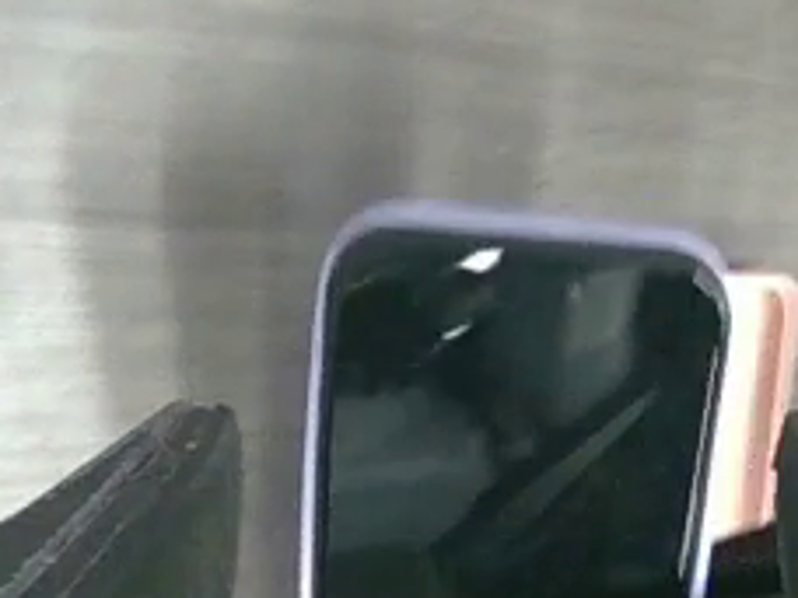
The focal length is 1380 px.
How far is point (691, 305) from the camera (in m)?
0.247
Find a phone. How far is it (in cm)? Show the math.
Pixel: (512, 393)
Edge pixels: (302, 546), (702, 589)
Apparent span = √((702 - 302)² + (589 - 546)²) = 402 px
True span ≈ 7.6 cm
Distance = focal length · true span / apparent span = 1380 · 7.6 / 402 = 26.1 cm
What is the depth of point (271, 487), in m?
0.302
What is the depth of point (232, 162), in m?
0.282
